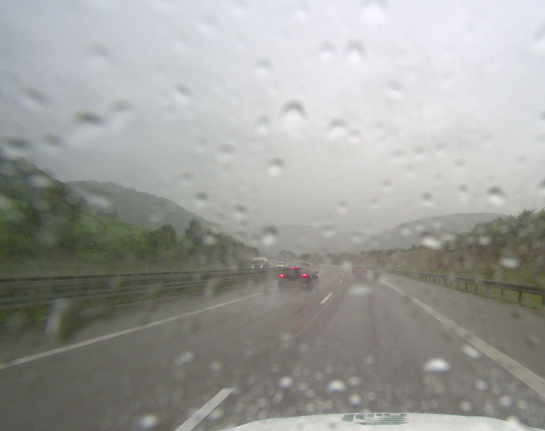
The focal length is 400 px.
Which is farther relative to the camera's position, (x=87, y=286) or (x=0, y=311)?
(x=87, y=286)

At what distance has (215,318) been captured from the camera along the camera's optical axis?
11824 mm

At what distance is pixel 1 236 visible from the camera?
150ft

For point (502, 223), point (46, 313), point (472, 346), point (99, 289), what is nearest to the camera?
point (472, 346)

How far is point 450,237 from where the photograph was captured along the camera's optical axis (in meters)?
56.9

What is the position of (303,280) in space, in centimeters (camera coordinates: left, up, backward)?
(-170, -328, -2015)

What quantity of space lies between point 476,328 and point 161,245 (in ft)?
249

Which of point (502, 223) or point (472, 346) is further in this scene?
point (502, 223)

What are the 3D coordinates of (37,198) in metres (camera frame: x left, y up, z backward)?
(28.24, 1.61, -59.64)

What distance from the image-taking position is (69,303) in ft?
55.3

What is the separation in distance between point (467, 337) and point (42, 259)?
50.0 m

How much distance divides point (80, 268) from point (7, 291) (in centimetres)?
3954

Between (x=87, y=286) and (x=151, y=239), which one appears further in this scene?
(x=151, y=239)

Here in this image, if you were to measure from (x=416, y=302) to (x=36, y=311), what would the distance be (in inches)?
495

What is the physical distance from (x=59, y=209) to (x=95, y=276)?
45.0m

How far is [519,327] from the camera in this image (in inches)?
310

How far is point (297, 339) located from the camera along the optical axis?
26.6 feet

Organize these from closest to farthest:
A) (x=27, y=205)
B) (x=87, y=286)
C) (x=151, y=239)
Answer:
(x=87, y=286)
(x=27, y=205)
(x=151, y=239)

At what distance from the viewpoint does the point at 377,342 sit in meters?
7.37

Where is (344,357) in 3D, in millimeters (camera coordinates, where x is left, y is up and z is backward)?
(-1202, -2304, -6265)

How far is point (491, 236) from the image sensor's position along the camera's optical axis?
38.3 metres

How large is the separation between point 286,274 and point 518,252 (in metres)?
21.0

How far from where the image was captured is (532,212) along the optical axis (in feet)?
103
